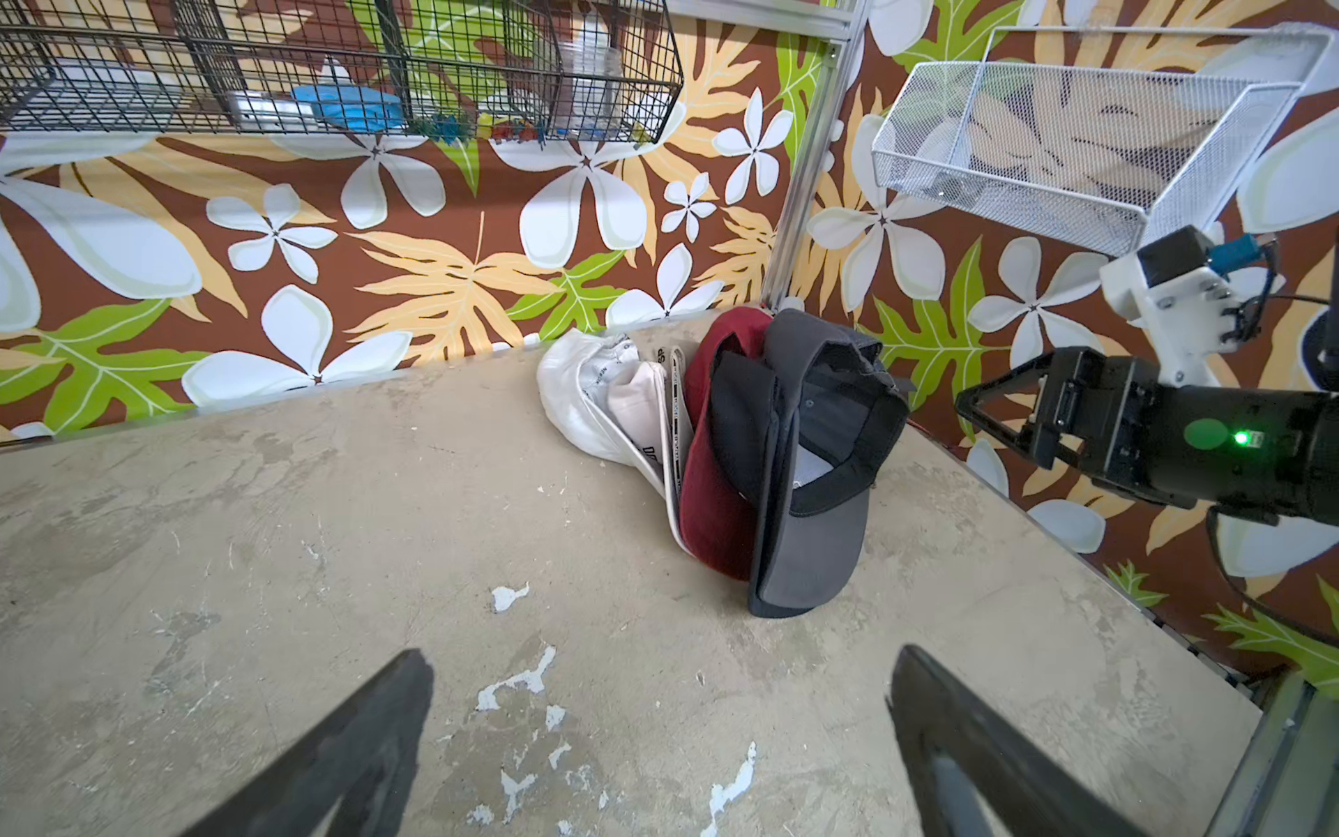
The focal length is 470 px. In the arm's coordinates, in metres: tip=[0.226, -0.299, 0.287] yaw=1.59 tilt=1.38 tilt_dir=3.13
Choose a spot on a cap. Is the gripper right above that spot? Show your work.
Cap: pixel (810, 465)
Going straight down, the gripper lands: below the image
Offset right in the image ≈ 0.174 m
Offset up in the image ≈ 0.290 m
Image right, in the arm's axes = (cos(yaw), sin(yaw)) = (cos(1.59), sin(1.59)) = (-0.019, 1.000)
Image up, in the arm's axes = (-sin(yaw), cos(yaw)) = (-1.000, -0.019)
Move = offset right * image right + offset up * image up = 0.174 * (-0.019, 1.000) + 0.290 * (-1.000, -0.019) = (-0.293, 0.168) m
New position = tip + move = (0.226, -0.299) + (-0.293, 0.168) = (-0.067, -0.131) m
Length of the move = sqrt((-0.293)^2 + 0.168^2) = 0.338 m
Lined up (within 0.02 m)? 0.338 >= 0.02, so no
